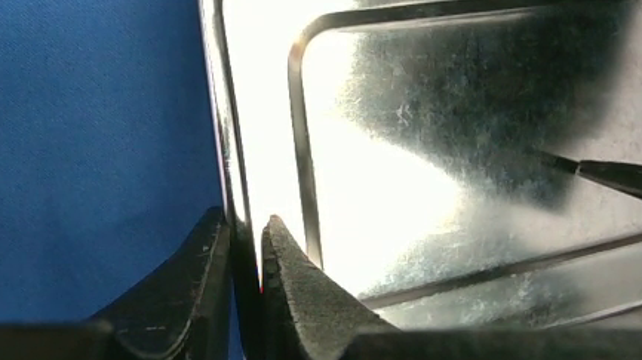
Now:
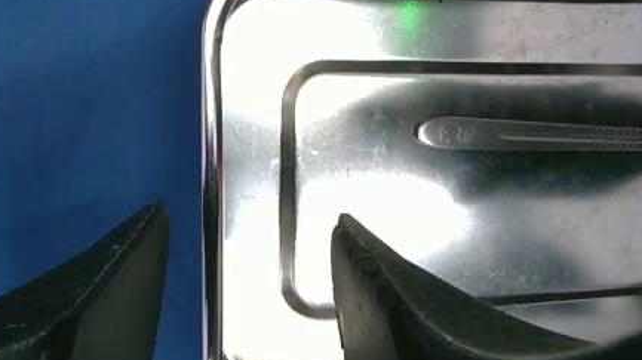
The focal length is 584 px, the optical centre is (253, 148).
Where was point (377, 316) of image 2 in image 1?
on the gripper
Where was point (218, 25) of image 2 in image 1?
moved
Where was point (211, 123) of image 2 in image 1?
moved
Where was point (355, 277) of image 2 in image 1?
on the gripper
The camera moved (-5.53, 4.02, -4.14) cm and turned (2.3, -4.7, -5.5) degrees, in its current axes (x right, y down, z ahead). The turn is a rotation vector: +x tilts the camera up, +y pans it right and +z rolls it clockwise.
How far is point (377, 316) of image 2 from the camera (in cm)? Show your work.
In image 1: it moves with the camera, so can't triangulate
Depth by eye ≈ 9.3 cm
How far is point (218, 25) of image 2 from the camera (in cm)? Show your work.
In image 1: it moved, so can't triangulate
Depth by eye ≈ 15.3 cm
